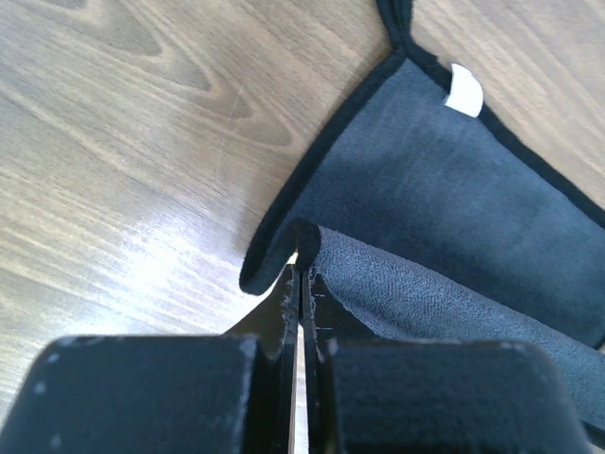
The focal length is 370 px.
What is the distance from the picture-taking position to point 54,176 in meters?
0.189

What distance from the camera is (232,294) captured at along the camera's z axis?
9.02 inches

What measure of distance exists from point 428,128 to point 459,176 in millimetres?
38

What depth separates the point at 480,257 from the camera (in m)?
0.247

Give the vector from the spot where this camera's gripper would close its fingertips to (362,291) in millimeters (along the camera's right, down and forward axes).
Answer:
(31, 17, 35)

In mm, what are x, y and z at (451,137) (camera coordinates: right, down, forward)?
(86, -50, 217)

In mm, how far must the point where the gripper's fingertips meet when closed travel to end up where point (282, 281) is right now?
28

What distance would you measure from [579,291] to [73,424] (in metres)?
0.335

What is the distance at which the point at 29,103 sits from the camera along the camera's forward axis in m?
0.176

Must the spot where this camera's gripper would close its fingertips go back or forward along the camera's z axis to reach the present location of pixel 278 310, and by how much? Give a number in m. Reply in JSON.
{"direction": "back", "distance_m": 0.054}

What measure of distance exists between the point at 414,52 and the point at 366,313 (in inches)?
5.44

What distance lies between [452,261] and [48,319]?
0.824ft

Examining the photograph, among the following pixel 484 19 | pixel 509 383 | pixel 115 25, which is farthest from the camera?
pixel 484 19

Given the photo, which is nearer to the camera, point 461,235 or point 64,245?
point 64,245

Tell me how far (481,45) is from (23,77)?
0.763 ft

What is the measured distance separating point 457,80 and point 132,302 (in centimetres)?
22.5

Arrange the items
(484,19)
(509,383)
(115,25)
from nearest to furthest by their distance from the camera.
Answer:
(509,383) < (115,25) < (484,19)

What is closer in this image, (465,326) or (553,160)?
(465,326)

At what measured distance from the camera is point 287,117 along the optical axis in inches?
7.81

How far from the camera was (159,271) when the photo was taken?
21.6 cm

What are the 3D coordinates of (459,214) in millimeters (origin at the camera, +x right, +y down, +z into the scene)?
(99, -5, 236)

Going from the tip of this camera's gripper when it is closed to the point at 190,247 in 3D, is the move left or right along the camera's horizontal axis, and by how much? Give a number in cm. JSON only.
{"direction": "left", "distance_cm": 6.4}

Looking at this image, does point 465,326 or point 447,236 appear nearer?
point 465,326

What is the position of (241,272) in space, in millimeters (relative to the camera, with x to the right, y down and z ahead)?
(-38, 30, 223)

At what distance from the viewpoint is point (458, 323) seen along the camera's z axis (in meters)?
0.201

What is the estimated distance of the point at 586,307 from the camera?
281 millimetres

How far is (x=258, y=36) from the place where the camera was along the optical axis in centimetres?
18.3
